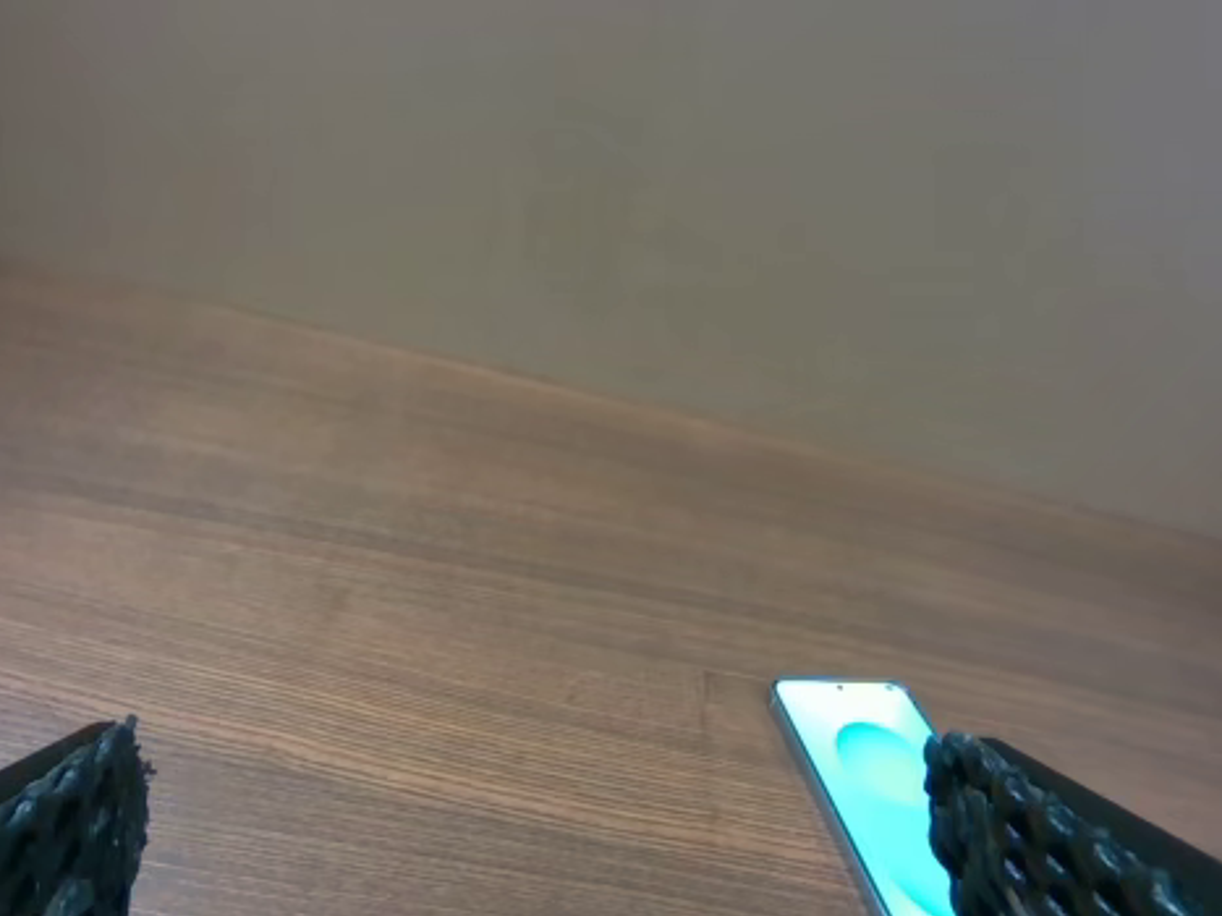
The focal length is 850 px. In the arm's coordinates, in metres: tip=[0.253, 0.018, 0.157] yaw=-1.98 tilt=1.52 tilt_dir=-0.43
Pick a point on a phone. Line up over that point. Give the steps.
Phone: pixel (854, 721)
Going straight down, the gripper lands: below the picture
Error right in the picture ≈ 0.171 m
Error up in the picture ≈ 0.203 m
Picture right, in the arm's axes = (cos(yaw), sin(yaw)) = (cos(-1.98), sin(-1.98)) = (-0.398, -0.917)
Picture up, in the arm's axes = (-sin(yaw), cos(yaw)) = (0.917, -0.398)
Move = error right * picture right + error up * picture up = 0.171 * (-0.398, -0.917) + 0.203 * (0.917, -0.398) = (0.118, -0.238) m
Goal = tip + move = (0.253, 0.018) + (0.118, -0.238) = (0.371, -0.220) m
Distance to move = sqrt(0.118^2 + (-0.238)^2) = 0.266 m
Lined up before the move (within 0.02 m)? 0.266 >= 0.02, so no
